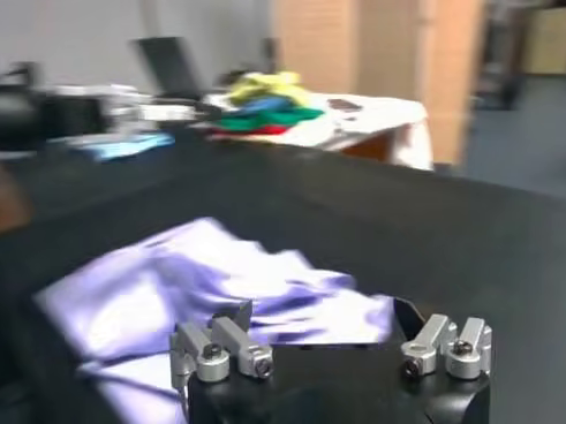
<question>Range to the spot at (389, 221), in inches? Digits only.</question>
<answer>19.6</answer>
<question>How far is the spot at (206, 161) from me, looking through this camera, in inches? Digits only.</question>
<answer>32.6</answer>
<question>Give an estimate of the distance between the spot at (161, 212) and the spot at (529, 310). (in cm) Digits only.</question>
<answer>50.5</answer>
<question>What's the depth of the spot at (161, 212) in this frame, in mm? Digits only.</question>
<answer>605</answer>
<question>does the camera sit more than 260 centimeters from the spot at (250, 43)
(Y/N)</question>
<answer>Y</answer>
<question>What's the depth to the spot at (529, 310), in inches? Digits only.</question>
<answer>12.8</answer>
